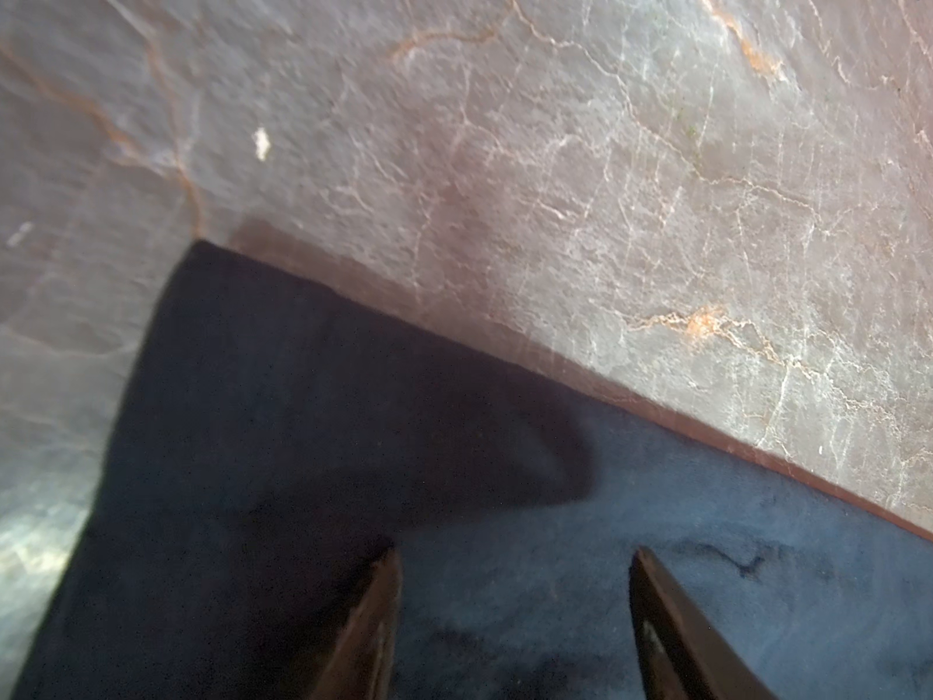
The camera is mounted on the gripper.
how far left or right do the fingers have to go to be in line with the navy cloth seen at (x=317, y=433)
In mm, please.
Close to 43 millimeters to the left.
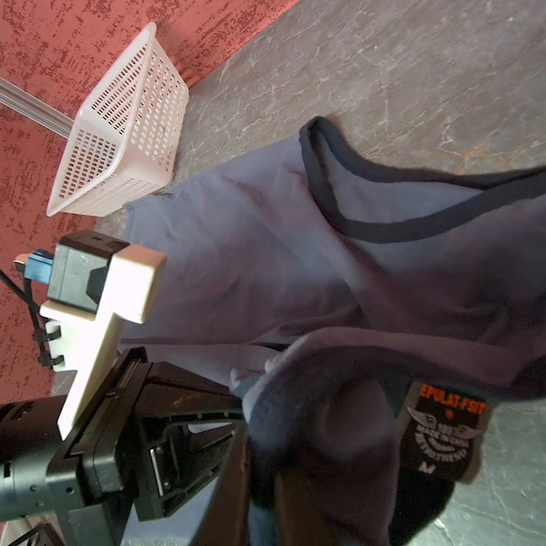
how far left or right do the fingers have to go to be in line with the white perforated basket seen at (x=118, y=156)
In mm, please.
Close to 189 millimeters to the left.
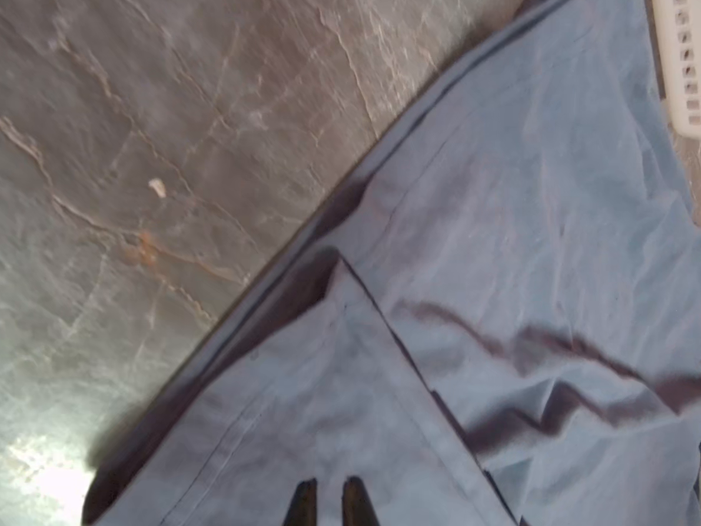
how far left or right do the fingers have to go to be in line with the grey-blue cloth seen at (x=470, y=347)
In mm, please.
Close to 76 millimeters to the right.
